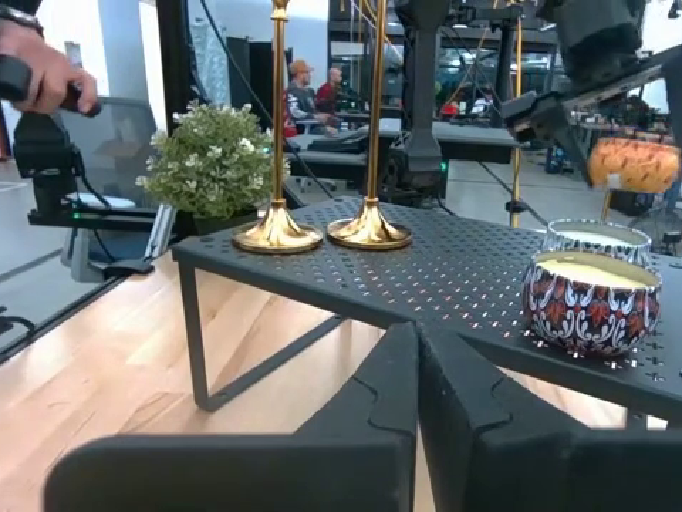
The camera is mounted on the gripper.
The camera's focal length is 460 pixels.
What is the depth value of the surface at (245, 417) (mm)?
367 mm
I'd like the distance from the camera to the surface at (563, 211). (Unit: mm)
4288 mm
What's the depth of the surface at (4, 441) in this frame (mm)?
341 mm
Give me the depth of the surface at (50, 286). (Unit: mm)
2608 mm
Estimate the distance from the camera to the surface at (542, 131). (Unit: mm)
409 mm
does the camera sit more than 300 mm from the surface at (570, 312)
no
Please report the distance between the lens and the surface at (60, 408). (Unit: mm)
374 mm
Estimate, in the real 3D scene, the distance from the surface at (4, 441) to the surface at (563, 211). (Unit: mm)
4645 mm
